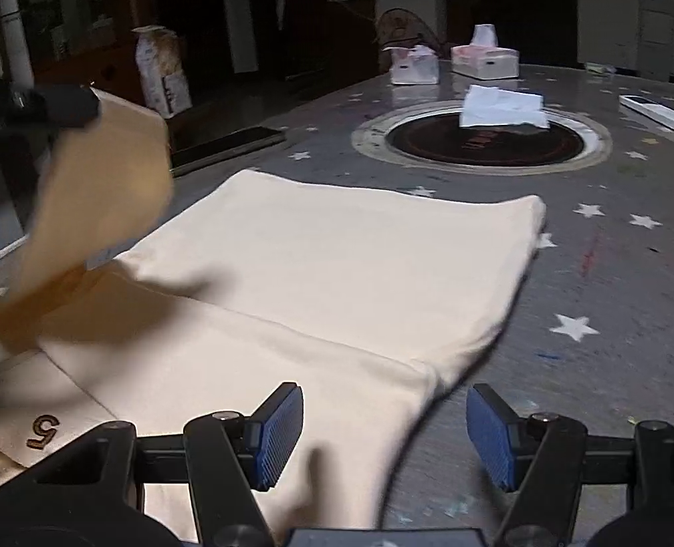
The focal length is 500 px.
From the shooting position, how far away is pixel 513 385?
0.217 metres

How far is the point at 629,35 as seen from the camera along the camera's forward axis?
3650mm

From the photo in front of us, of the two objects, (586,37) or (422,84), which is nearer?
(422,84)

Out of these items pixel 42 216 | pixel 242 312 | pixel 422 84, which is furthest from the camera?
pixel 422 84

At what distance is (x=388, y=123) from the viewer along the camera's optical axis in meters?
0.634

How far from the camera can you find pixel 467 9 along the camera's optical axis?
3.961m

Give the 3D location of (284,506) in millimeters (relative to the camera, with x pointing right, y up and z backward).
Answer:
(-21, -86, -169)

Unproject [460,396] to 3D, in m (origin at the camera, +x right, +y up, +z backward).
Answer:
(0.055, -0.056, -0.216)

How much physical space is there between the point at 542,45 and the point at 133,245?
15.888 feet

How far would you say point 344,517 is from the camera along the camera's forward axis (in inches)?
6.42

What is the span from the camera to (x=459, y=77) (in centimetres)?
87.5

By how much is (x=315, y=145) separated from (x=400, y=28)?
3943 millimetres

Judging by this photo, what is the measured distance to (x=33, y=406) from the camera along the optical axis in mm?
220

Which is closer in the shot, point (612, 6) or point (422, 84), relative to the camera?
point (422, 84)

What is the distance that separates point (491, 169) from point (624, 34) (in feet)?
15.098

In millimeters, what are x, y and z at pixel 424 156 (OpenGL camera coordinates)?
(91, 122, -505)

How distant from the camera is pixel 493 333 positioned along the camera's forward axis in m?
0.235

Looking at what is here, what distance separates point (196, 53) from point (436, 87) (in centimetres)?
445.5

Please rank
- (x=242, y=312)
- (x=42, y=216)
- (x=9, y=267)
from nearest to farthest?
1. (x=42, y=216)
2. (x=242, y=312)
3. (x=9, y=267)

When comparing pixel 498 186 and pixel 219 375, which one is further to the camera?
pixel 498 186

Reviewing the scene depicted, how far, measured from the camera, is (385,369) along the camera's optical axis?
212mm

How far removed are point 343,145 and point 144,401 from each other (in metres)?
0.412
